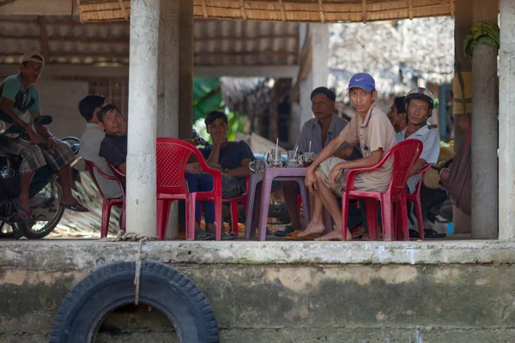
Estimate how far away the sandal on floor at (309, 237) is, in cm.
1270.3
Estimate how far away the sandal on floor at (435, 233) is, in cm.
1508.6
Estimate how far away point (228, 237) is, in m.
14.055
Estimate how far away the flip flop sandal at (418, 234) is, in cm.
1435.9
